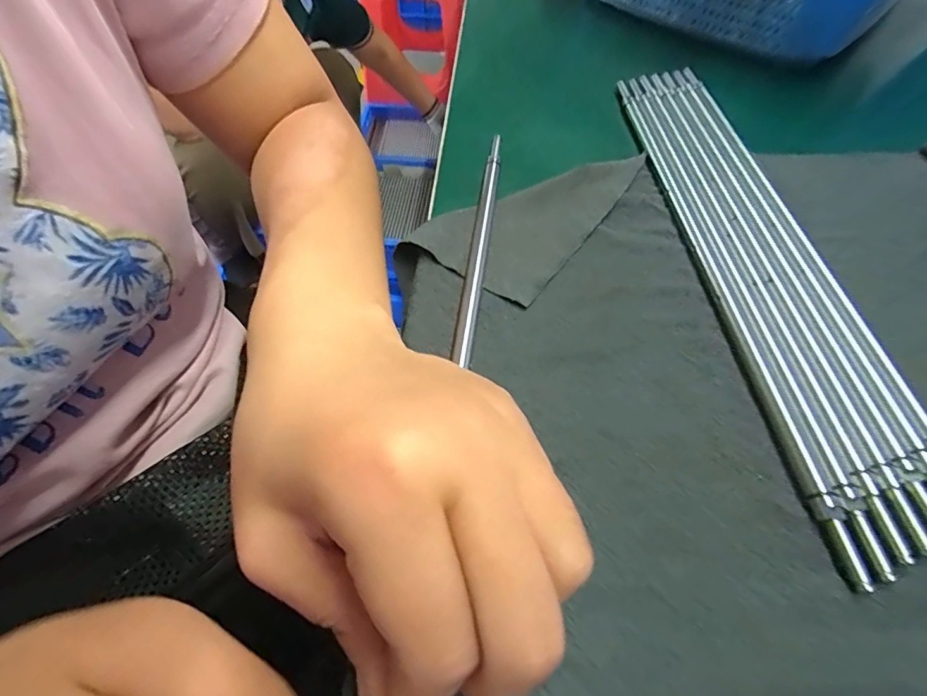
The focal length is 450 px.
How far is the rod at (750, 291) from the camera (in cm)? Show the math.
Opposite edges: (655, 73), (892, 581)
Actual size ≈ 25.3 cm
Apparent size = √((892 - 655)² + (581 - 73)²) = 561 px
Distance from the camera = focal length · actual size / apparent size = 450 · 25.3 / 561 = 20.3 cm
